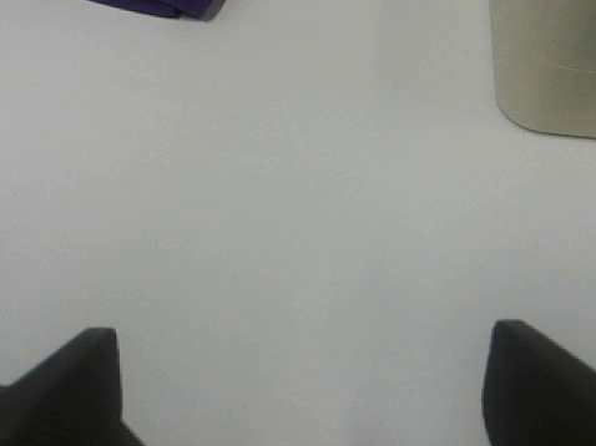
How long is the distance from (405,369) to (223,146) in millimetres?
187

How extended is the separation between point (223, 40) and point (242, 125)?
86 millimetres

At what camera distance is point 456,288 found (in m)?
0.368

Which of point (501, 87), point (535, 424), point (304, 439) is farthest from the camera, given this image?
point (501, 87)

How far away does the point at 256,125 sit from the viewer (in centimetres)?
42.8

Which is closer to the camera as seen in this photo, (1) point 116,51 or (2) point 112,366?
(2) point 112,366

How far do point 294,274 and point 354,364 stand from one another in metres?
0.063

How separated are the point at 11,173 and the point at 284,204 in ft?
0.576

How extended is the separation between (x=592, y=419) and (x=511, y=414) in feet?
0.086

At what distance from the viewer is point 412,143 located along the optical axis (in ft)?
1.390

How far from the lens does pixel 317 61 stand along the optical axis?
0.462m

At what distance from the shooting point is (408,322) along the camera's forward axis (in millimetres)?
355

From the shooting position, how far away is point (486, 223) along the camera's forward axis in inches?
15.42

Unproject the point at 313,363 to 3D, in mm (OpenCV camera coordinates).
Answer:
(8, 76, 341)

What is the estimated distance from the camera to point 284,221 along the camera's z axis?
1.273 feet

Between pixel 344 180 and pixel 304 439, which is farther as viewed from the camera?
pixel 344 180

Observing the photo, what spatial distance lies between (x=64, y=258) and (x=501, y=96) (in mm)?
308

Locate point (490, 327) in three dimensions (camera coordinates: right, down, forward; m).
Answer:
(0.109, 0.059, 0.356)

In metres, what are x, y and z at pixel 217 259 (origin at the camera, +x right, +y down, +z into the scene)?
(-0.048, 0.022, 0.372)

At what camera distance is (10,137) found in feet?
1.367

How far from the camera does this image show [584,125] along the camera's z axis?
415 millimetres

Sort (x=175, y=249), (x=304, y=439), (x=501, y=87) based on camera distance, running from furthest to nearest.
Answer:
1. (x=501, y=87)
2. (x=175, y=249)
3. (x=304, y=439)

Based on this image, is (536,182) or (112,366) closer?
(112,366)
